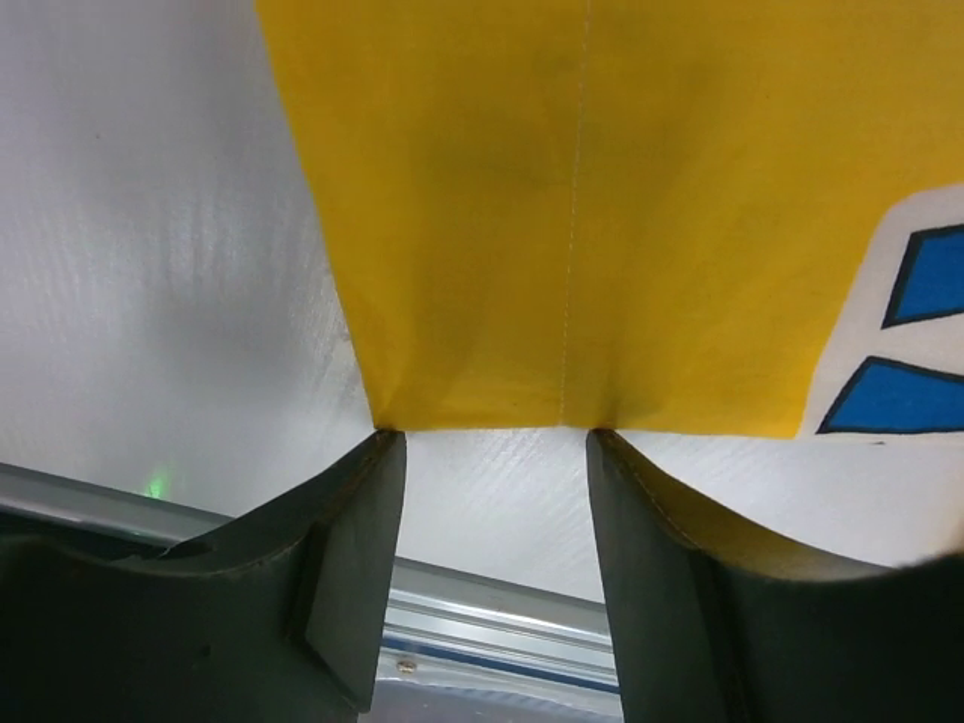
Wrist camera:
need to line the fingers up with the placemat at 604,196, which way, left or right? Should be right.
